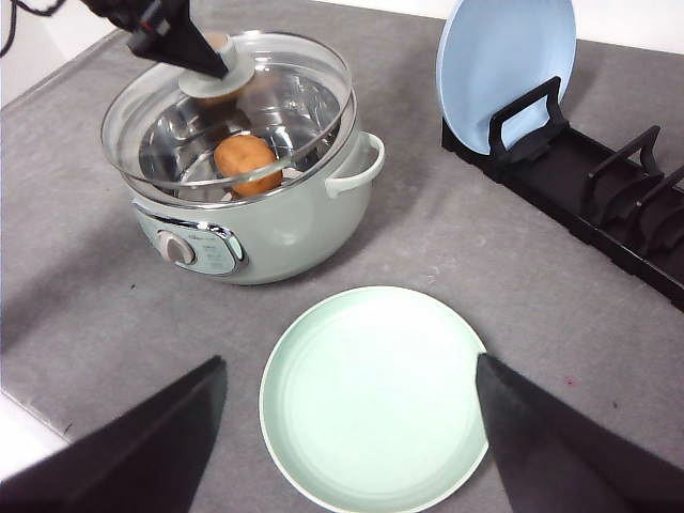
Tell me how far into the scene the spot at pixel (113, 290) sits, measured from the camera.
It's roughly 21.3 inches from the lens.
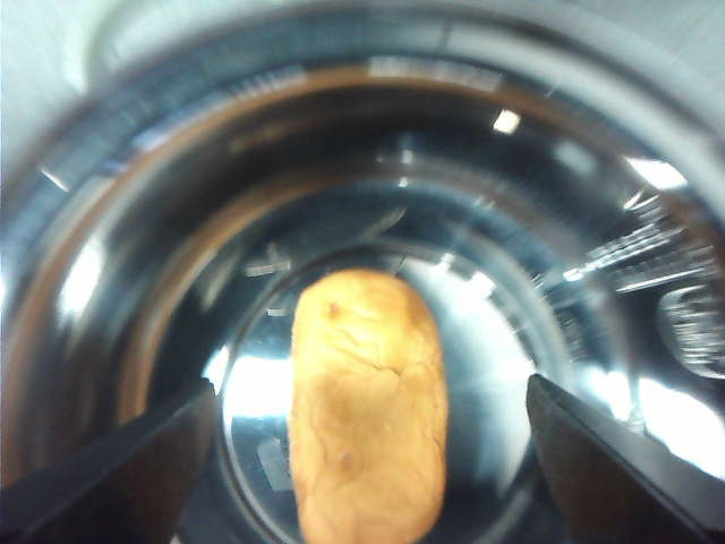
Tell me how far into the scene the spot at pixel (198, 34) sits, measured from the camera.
It's roughly 5.5 inches from the lens.
